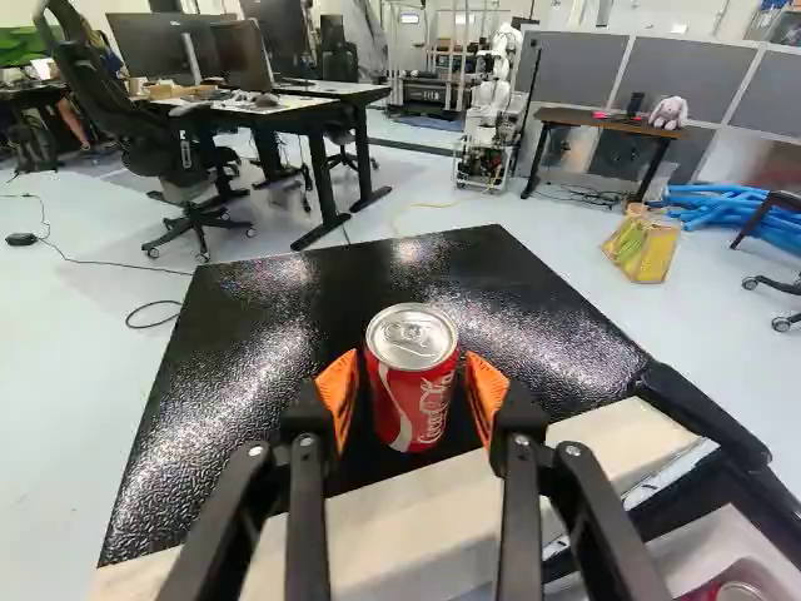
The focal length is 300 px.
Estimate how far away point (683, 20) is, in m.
4.912
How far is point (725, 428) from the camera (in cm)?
23.1
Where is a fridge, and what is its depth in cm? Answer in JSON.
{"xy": [249, 374], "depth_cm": 27.4}
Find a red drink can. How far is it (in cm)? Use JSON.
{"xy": [412, 391], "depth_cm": 17.2}
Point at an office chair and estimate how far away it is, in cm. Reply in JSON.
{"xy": [188, 188], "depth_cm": 164.2}
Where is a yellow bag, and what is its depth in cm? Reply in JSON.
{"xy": [642, 247], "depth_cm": 172.3}
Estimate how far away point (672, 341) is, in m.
1.437
